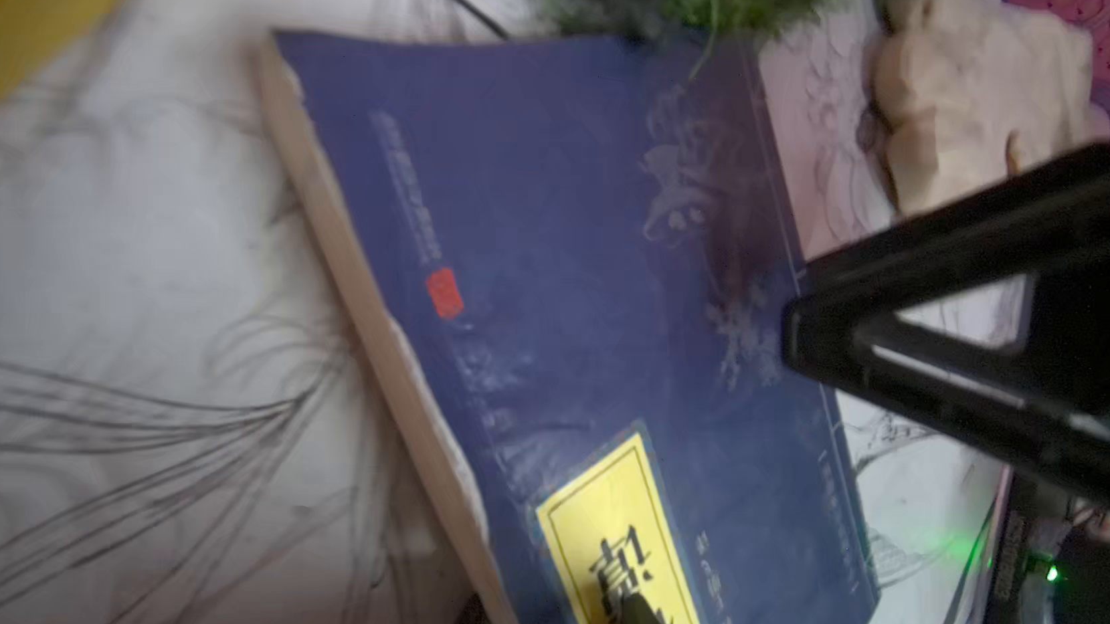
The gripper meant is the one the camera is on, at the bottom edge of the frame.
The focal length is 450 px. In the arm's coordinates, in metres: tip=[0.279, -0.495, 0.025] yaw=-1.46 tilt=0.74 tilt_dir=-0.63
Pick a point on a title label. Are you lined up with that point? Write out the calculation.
Title label: pixel (600, 512)
Going straight down, the gripper lands at: (561, 618)
Offset right in the image ≈ 0.005 m
Offset up in the image ≈ 0.022 m
Image right, in the arm's axes = (cos(yaw), sin(yaw)) = (cos(-1.46), sin(-1.46)) = (0.111, -0.994)
Image up, in the arm's axes = (-sin(yaw), cos(yaw)) = (0.994, 0.111)
Move = offset right * image right + offset up * image up = 0.005 * (0.111, -0.994) + 0.022 * (0.994, 0.111) = (0.022, -0.003) m
Target = tip + move = (0.279, -0.495) + (0.022, -0.003) = (0.301, -0.498) m
Distance to move = sqrt(0.022^2 + (-0.003)^2) = 0.022 m
Lined up (within 0.02 m)? 0.022 >= 0.02, so no
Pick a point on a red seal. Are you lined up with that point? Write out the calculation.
Red seal: pixel (445, 291)
Going straight down, the gripper lands at: (561, 618)
Offset right in the image ≈ -0.027 m
Offset up in the image ≈ 0.061 m
Image right, in the arm's axes = (cos(yaw), sin(yaw)) = (cos(-1.46), sin(-1.46)) = (0.111, -0.994)
Image up, in the arm's axes = (-sin(yaw), cos(yaw)) = (0.994, 0.111)
Move = offset right * image right + offset up * image up = -0.027 * (0.111, -0.994) + 0.061 * (0.994, 0.111) = (0.058, 0.034) m
Target = tip + move = (0.279, -0.495) + (0.058, 0.034) = (0.337, -0.461) m
Distance to move = sqrt(0.058^2 + 0.034^2) = 0.067 m
Lined up (within 0.02 m)? 0.067 >= 0.02, so no
